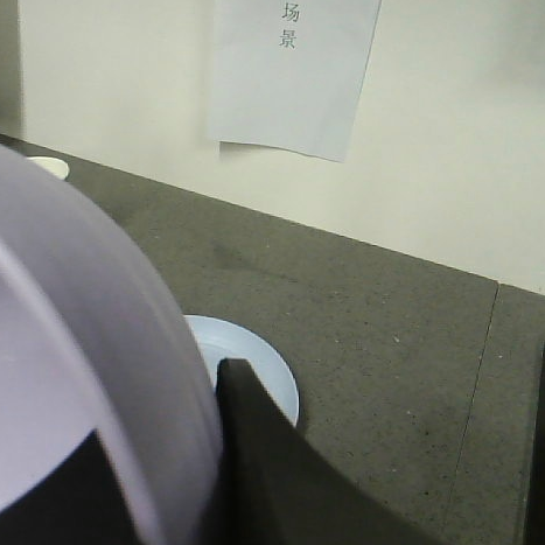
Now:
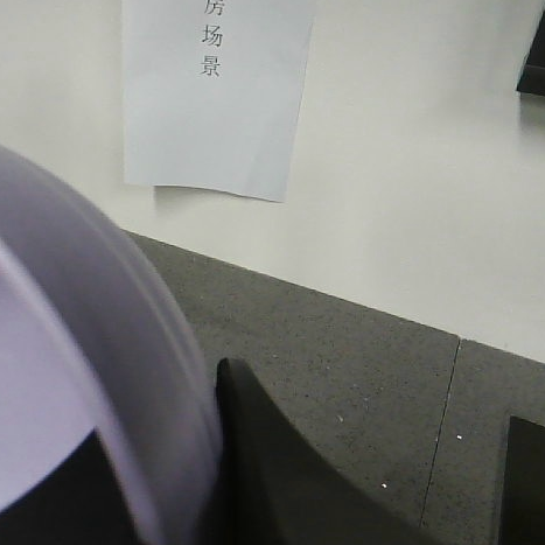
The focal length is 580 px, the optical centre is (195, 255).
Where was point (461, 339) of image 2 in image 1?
[500, 283]
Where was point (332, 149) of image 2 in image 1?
[391, 114]
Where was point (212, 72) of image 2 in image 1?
[289, 45]
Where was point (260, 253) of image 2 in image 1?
[319, 210]
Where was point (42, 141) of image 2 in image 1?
[123, 111]
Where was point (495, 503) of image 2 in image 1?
[531, 404]
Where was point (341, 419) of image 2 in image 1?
[397, 340]
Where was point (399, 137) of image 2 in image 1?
[453, 101]
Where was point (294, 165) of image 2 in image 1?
[356, 128]
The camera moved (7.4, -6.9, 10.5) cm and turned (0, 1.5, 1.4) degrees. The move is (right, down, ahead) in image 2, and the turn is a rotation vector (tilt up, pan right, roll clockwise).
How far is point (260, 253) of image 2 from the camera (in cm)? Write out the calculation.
Match in image 1: (319, 210)
Lens distortion: small
Corrected for the turn = (319, 210) rotated by (0, -1.5, -1.4) degrees = (302, 207)
Disparity in y = 207 - 253 = -46 px
Pixels from centre = 207 - 255 = -48 px
Depth = (focal length · move down - pixels from centre · move ahead) / disparity = (580 · (-6.9) - (-48) · 10.5) / (-46) = (-4002 - (-504)) / (-46) = -3498 / (-46) = 76.0 cm
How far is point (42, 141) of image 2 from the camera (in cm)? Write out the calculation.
Match in image 1: (123, 111)
Lens distortion: small
Corrected for the turn = (123, 111) rotated by (0, -1.5, -1.4) degrees = (104, 112)
Disparity in x = 104 - 42 = 62 px
Pixels from centre = 104 - 195 = -91 px
Depth = (focal length · move right - pixels from centre · move ahead) / disparity = (580 · 7.4 - (-91) · 10.5) / 62 = (4292 - (-955.5)) / 62 = 5247.5 / 62 = 84.6 cm
